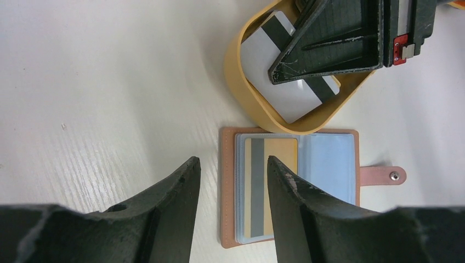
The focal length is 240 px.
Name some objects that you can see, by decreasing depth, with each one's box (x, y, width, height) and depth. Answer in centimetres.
brown leather wallet: [220, 127, 186, 121], 26.7 cm
tan card with stripe: [244, 138, 54, 100], 21.1 cm
yellow oval container: [224, 0, 150, 135], 18.2 cm

